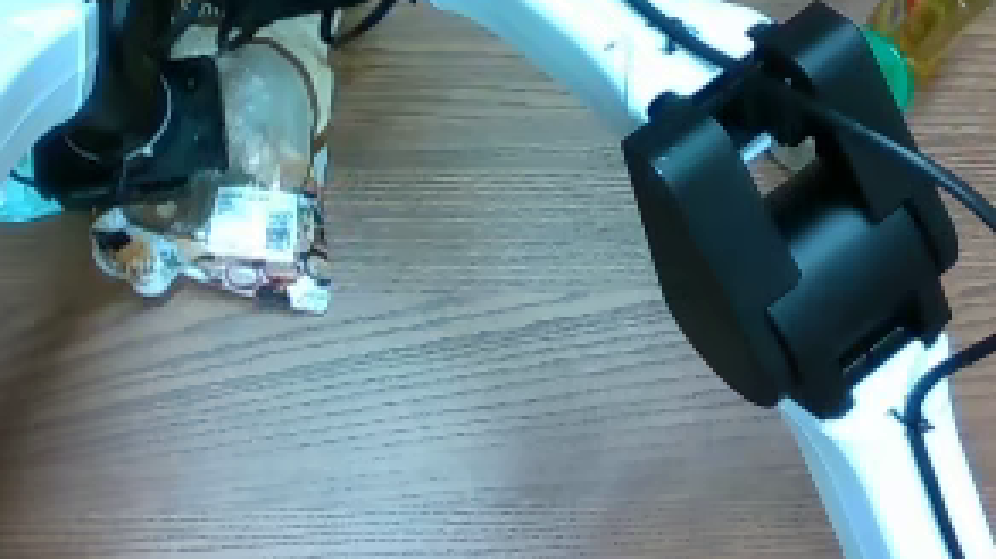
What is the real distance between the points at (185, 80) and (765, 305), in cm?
37.4
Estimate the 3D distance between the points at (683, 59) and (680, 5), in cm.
2.8
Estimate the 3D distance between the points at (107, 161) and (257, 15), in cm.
11.7
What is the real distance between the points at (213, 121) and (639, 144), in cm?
32.9
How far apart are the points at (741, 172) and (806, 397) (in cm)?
9.8
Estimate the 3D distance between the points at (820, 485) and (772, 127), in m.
0.166
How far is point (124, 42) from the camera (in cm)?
65.8
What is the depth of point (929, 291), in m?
0.567
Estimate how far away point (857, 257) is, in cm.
55.3
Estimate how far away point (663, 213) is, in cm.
54.1
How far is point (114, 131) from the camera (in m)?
0.764
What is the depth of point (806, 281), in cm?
54.9
